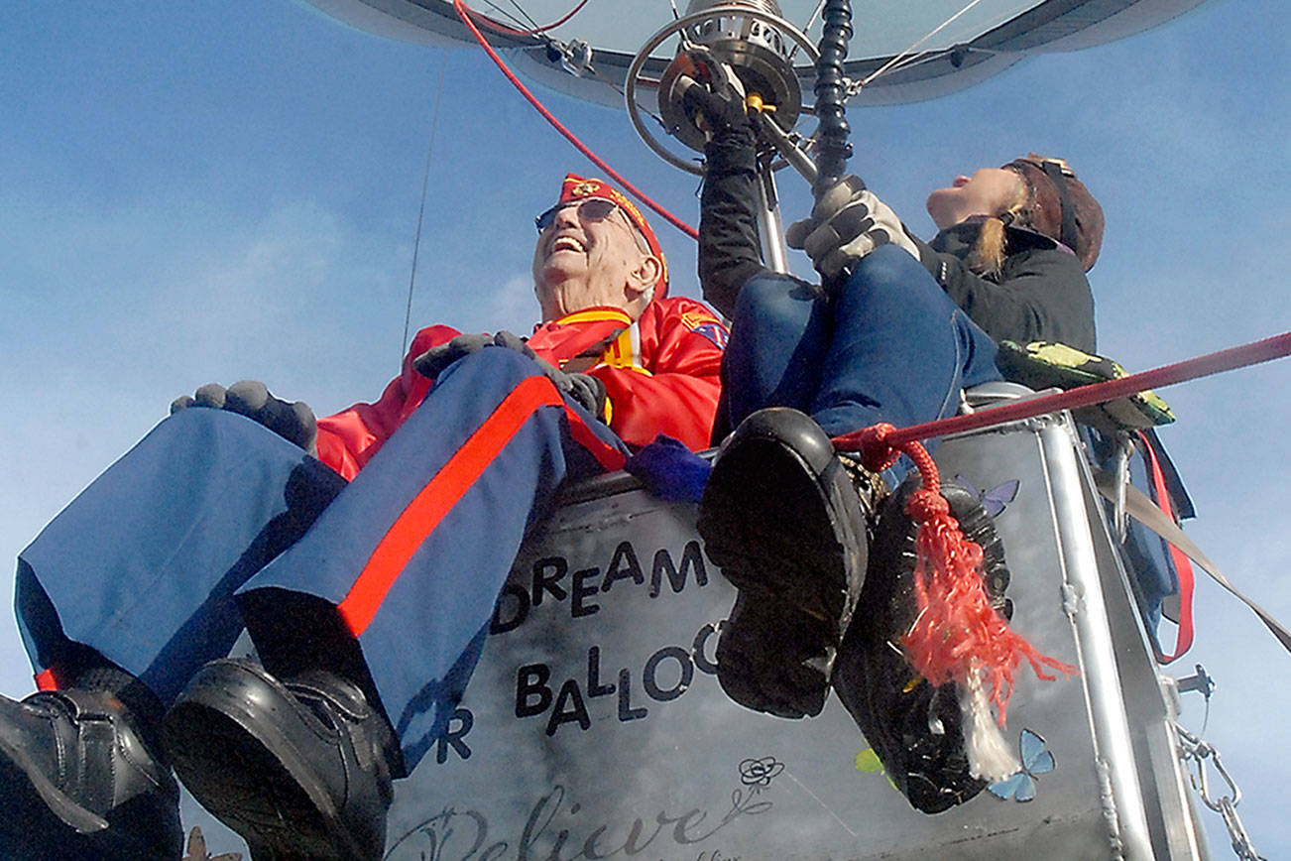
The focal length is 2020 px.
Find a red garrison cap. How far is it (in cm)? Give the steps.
Position in the image: (628, 206)
Edge pixels: (573, 174), (666, 295)
Apparent span = √((666 - 573)² + (295 - 174)²) = 153 px
Real span ≈ 20.5 cm
Distance = focal length · real span / apparent span = 2020 · 20.5 / 153 = 270.7 cm
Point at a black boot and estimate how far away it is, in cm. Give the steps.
Position in the image: (885, 671)
Edge pixels: (911, 804), (917, 474)
Apparent span = √((917 - 911)² + (804 - 474)²) = 330 px
Real span ≈ 26.2 cm
Distance = focal length · real span / apparent span = 2020 · 26.2 / 330 = 160.4 cm
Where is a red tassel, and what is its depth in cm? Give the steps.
Position in the image: (954, 595)
Edge pixels: (884, 428), (1003, 724)
Apparent span = √((1003 - 884)² + (724 - 428)²) = 319 px
Real span ≈ 24.7 cm
Distance = focal length · real span / apparent span = 2020 · 24.7 / 319 = 156.4 cm
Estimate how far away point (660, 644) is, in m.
1.861
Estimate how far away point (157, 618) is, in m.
1.808
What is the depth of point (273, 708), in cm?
156.7
